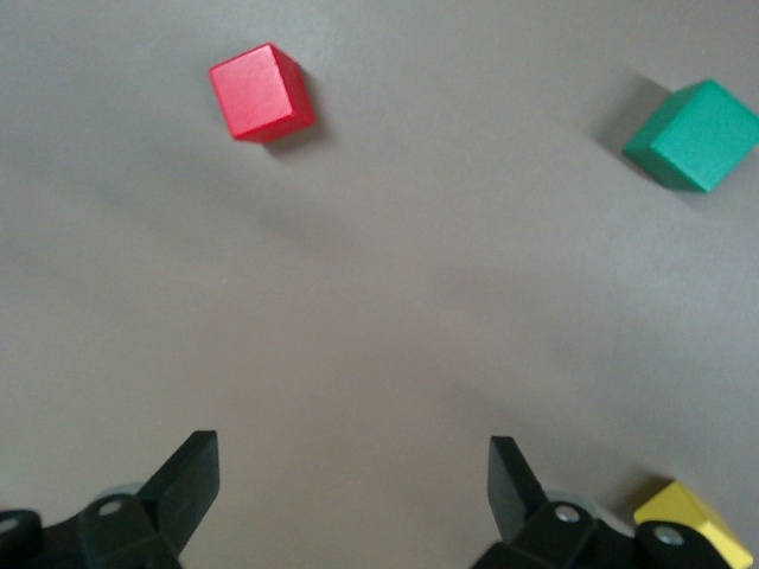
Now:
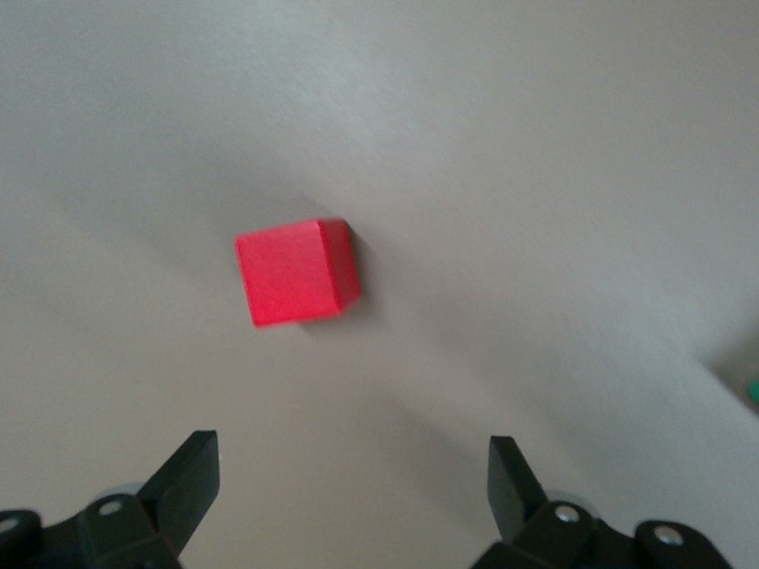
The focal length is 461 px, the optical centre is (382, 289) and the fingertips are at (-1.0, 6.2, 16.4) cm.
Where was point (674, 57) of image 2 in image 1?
out of view
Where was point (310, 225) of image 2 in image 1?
[263, 49]
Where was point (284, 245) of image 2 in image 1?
[245, 68]
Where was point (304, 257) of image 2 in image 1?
[262, 75]
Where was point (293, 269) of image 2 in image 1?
[255, 86]
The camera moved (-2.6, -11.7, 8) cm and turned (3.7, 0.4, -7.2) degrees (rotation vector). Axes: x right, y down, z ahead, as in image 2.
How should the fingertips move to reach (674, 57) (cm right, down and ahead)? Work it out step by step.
Match in image 1: out of view, so can't triangulate
Estimated depth ≈ 23.6 cm
Right of the camera ≈ 15.1 cm
Down from the camera ≈ -12.0 cm
From the fingertips = (right, down, depth) − fingertips = (15.1, -12.0, 23.6) − (-1.0, 6.2, 16.4) = (16.1, -18.2, 7.2) cm
Is that point where the fingertips would close? no
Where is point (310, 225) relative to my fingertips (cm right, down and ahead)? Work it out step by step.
Match in image 1: (263, 49)
Lens distortion: small
With the camera's turn undone = (263, 49) rotated by (-3.7, -0.4, 7.2) degrees = (292, 73)
Shift in y = 73 − 225 = -152 px
Pixels from centre = 73 − 289 = -216 px
Depth = (focal length × move down − pixels from centre × move ahead) / shift = (461 × (-11.7) − (-216) × 8) / (-152) = (-5393.7 − (-1728)) / (-152) = -3665.7 / (-152) = 24.1 cm
Right of the camera = (x − centre x) × depth / focal length = (310 − 382) × 24.1 / 461 = -3.8 cm
Down from the camera = (y − centre y) × depth / focal length = (225 − 289) × 24.1 / 461 = -3.3 cm
From the fingertips = (right, down, depth) − fingertips = (-3.8, -3.3, 24.1) − (-1.0, 6.2, 16.4) = (-2.8, -9.5, 7.7) cm
Is that point where the fingertips would close? no
